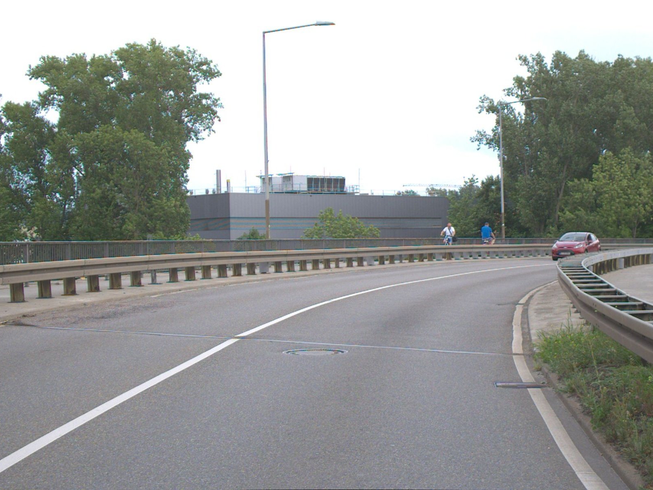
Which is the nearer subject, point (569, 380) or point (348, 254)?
point (569, 380)

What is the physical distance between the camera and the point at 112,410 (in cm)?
1133

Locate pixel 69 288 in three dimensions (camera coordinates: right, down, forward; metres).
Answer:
(-4.94, 0.83, 26.93)

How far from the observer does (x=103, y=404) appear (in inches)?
459

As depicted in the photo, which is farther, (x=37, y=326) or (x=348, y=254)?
(x=348, y=254)

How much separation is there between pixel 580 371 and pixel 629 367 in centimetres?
45

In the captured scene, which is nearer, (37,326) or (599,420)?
(599,420)

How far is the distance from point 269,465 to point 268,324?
11.1 m

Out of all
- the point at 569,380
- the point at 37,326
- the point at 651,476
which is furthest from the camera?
the point at 37,326

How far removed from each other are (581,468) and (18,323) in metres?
12.4

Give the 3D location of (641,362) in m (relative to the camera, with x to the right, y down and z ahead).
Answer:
(2.84, 1.05, 12.57)

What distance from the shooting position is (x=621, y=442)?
9.29m

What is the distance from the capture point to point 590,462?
922cm

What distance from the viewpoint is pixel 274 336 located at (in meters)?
18.3

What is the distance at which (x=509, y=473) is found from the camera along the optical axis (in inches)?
349

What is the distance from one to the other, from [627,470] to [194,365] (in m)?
6.92

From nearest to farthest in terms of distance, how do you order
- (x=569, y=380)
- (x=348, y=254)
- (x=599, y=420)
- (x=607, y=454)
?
(x=607, y=454) → (x=599, y=420) → (x=569, y=380) → (x=348, y=254)

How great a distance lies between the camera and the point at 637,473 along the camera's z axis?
8560mm

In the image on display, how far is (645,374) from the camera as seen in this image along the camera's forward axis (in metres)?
11.8

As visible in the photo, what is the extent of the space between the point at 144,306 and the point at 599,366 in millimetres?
12147

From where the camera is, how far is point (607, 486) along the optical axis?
27.6ft

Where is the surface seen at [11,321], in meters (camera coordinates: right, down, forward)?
(-4.46, 1.08, 19.88)

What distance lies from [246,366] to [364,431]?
449 centimetres
